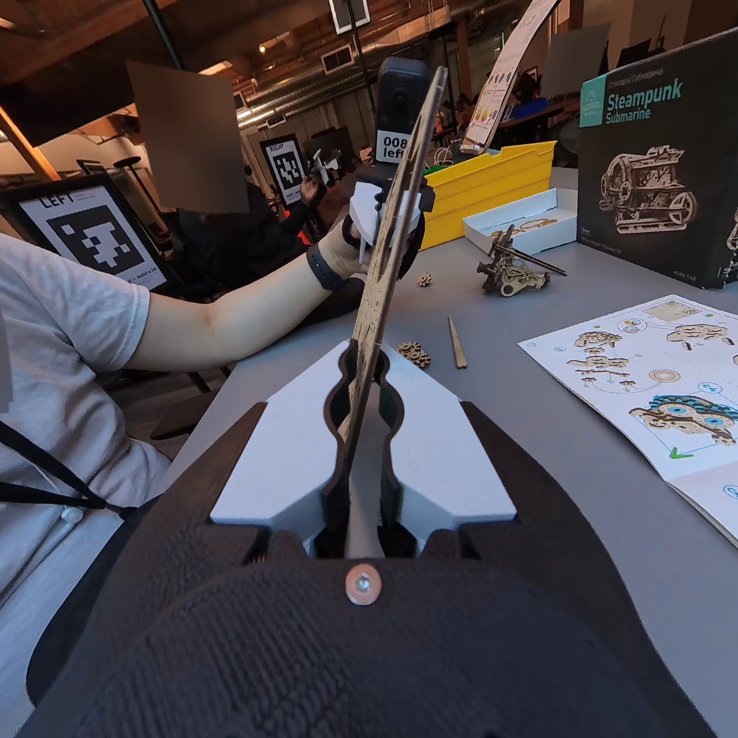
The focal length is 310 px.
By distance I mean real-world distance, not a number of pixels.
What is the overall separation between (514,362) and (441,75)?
0.716 feet

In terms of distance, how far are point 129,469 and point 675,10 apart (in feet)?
27.041

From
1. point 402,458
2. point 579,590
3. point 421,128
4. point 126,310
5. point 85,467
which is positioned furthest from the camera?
point 126,310

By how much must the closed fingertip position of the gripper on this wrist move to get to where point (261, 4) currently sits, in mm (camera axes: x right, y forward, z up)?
(-1311, 3642, 4456)

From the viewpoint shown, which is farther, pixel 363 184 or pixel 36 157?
pixel 36 157

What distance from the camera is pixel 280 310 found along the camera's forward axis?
432 mm

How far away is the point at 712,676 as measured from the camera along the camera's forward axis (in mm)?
109

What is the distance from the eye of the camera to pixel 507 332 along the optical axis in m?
0.308

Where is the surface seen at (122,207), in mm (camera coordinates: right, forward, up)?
(-665, 836, 435)

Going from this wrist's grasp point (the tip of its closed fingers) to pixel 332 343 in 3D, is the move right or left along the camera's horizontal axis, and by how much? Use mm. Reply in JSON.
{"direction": "left", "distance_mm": 47}

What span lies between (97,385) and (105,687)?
45.5 centimetres

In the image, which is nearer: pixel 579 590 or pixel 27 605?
pixel 579 590

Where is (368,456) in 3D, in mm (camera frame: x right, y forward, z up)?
(0, 236, -67)

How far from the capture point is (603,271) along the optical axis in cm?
34.3

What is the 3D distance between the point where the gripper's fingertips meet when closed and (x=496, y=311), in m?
0.246

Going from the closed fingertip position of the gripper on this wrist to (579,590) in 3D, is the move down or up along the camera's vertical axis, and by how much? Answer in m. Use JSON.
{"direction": "down", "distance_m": 0.051}

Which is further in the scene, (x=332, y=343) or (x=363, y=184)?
(x=332, y=343)

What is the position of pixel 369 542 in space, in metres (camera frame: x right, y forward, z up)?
(0.000, 0.184, -0.103)

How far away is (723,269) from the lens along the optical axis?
0.251m

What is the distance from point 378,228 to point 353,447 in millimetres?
178

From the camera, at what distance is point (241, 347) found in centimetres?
44.4

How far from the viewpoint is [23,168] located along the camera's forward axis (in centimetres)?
494.5

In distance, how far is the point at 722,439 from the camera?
0.166 meters

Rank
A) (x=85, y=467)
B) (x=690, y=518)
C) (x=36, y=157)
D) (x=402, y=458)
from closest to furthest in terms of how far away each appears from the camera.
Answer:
(x=402, y=458) < (x=690, y=518) < (x=85, y=467) < (x=36, y=157)

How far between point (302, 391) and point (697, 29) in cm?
820.6

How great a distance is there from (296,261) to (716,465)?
0.435 metres

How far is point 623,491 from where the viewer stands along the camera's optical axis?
0.164 meters
